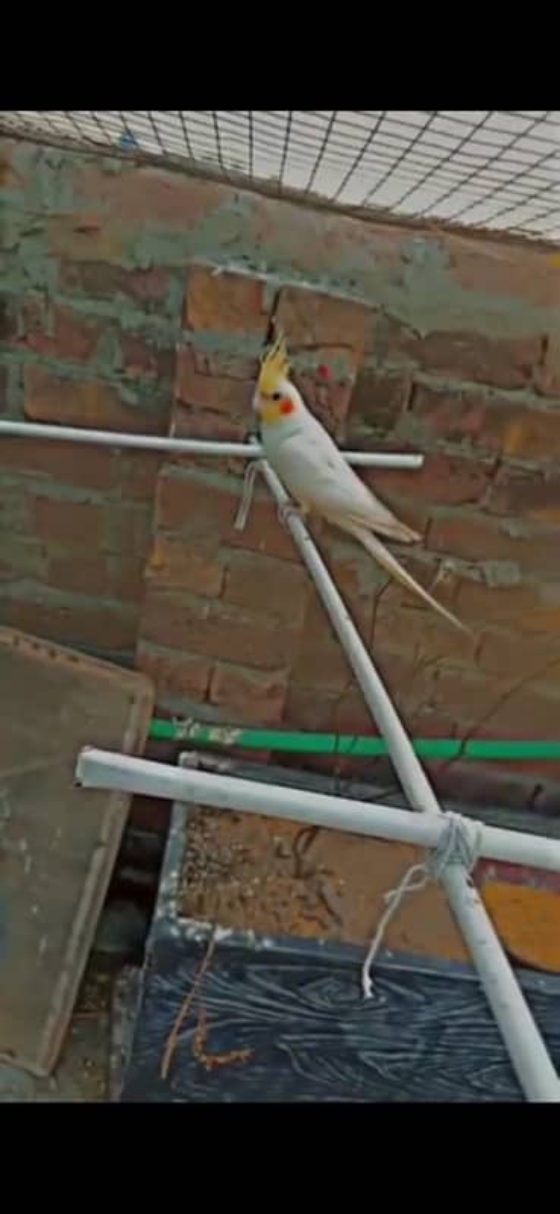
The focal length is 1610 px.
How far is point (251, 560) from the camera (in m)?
2.12
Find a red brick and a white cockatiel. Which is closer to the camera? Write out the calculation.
Red brick: at (460, 354), depth ≈ 198.6 cm
White cockatiel: at (324, 472), depth ≈ 160.8 cm
Comparison: 160.8 < 198.6
Answer: white cockatiel
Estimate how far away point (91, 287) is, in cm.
199.0
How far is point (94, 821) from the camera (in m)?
2.16
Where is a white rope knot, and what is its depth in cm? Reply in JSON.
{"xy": [425, 873], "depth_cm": 121.4}
